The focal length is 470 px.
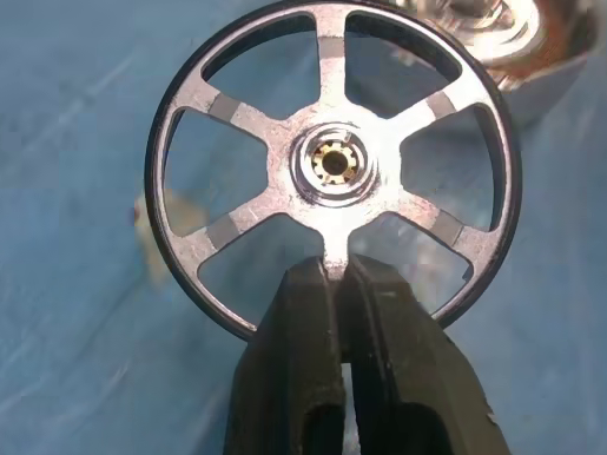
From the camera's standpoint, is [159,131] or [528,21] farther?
[528,21]

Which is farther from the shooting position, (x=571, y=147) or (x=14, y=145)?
(x=571, y=147)

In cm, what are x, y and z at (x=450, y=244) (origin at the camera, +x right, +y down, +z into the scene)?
(3.0, 0.4, 9.7)

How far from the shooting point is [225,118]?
0.100m

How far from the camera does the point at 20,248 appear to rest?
142 mm

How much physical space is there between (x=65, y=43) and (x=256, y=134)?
0.463 feet

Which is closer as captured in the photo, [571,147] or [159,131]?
[159,131]

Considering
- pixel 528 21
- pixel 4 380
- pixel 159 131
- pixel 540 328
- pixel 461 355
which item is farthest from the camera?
pixel 528 21

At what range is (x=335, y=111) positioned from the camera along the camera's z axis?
0.322 feet

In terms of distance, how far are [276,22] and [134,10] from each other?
0.450 ft

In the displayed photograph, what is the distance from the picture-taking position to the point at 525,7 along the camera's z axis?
0.191 m

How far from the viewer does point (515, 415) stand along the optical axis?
13.0 cm

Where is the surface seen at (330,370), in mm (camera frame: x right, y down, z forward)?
(4, 20, 63)

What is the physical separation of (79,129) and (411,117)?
12.7 centimetres

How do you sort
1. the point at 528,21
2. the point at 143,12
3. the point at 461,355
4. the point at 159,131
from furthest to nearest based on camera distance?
the point at 143,12
the point at 528,21
the point at 159,131
the point at 461,355

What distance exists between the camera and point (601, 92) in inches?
8.39

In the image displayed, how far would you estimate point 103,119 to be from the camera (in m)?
0.173

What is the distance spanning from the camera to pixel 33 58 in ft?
0.608

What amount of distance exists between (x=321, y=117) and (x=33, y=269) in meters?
0.102

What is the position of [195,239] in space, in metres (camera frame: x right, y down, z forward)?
(-0.023, 0.003, 0.099)

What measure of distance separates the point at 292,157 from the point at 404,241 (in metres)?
0.074

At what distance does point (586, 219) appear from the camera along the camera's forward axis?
0.172 m

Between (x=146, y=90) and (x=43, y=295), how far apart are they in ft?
0.296
